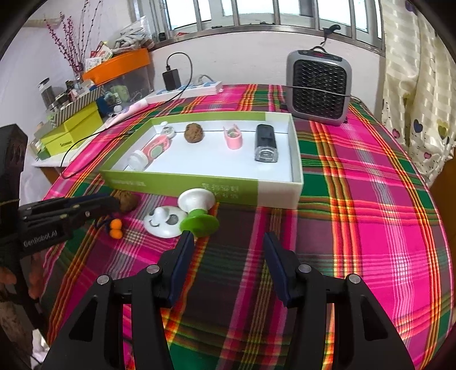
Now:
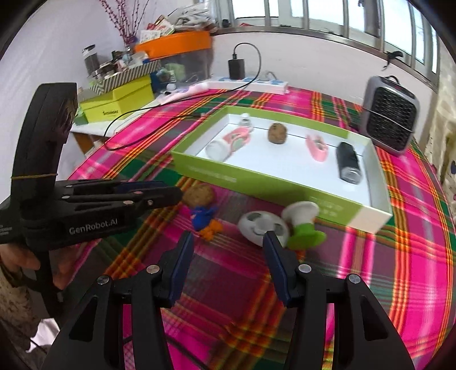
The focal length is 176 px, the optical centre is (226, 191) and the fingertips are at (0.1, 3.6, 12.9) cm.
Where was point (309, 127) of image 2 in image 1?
[225, 118]
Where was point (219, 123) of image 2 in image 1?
[145, 136]
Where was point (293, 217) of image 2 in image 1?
[187, 206]
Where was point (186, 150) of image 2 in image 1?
[113, 166]
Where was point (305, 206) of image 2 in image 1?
[192, 193]
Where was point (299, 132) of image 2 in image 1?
[216, 127]
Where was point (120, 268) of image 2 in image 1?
[72, 273]
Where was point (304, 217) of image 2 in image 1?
[194, 204]
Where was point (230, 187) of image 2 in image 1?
[151, 192]
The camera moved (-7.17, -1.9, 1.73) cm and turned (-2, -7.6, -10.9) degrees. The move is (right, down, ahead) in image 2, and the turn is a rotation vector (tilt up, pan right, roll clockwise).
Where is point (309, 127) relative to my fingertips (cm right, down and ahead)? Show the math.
Same point in image 1: (225, 118)
Lens distortion: too large to triangulate
Estimated depth ≈ 22.9 cm
Right of the camera ≈ 12.3 cm
Down from the camera ≈ -9.6 cm
From the fingertips = (right, down, depth) - fingertips = (12.3, -9.6, 22.9) - (0.1, 3.6, 12.9) = (12.2, -13.2, 10.0) cm
Would the fingertips close on that exact spot? no
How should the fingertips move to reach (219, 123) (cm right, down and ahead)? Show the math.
Same point in image 1: (145, 136)
Lens distortion: too large to triangulate
Estimated depth ≈ 26.5 cm
Right of the camera ≈ -1.2 cm
Down from the camera ≈ -10.7 cm
From the fingertips = (right, down, depth) - fingertips = (-1.2, -10.7, 26.5) - (0.1, 3.6, 12.9) = (-1.3, -14.3, 13.6) cm
Would the fingertips close on that exact spot? no
